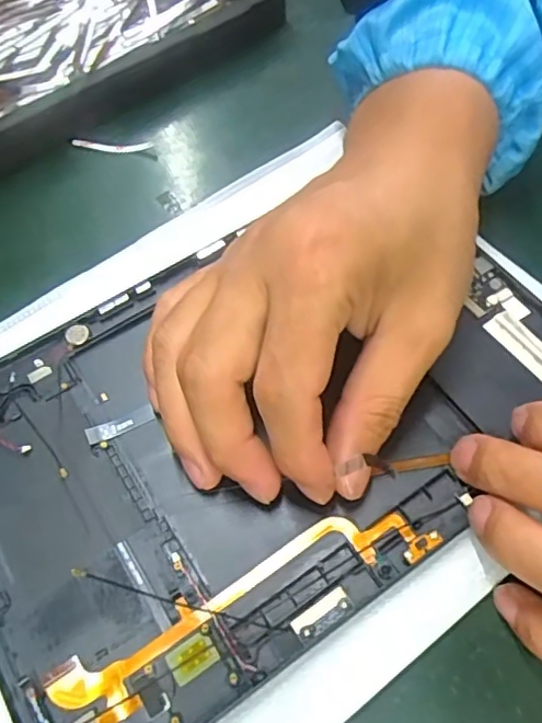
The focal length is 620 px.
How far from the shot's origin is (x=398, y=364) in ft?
0.68

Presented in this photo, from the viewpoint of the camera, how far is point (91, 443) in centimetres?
23.3

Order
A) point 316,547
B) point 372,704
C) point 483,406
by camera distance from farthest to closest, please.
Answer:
1. point 483,406
2. point 316,547
3. point 372,704

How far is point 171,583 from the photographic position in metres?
0.21

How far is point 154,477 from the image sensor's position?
22.7cm

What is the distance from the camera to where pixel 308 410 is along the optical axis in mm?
189

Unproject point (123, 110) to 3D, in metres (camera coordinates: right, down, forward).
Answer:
(-0.077, -0.130, 0.317)

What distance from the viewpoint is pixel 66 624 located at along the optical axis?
0.20m

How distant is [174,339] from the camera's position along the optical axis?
207mm

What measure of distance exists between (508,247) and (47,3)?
290 millimetres

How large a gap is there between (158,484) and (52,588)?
0.158ft

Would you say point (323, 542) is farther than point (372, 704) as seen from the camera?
Yes

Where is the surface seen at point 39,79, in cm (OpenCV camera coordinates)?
(-12.2, -14.9, 32.3)

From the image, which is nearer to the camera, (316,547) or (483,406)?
(316,547)

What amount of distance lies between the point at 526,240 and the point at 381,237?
117mm

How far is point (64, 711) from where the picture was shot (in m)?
0.19

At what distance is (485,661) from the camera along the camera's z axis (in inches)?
7.69

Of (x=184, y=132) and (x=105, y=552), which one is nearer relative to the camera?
(x=105, y=552)

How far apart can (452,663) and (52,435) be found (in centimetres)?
15.9

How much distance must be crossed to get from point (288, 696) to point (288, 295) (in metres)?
0.12

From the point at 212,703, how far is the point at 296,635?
0.03m

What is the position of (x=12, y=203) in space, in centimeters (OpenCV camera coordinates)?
(-12.6, -7.7, 29.9)

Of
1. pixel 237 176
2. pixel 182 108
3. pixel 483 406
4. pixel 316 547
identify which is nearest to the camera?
pixel 316 547
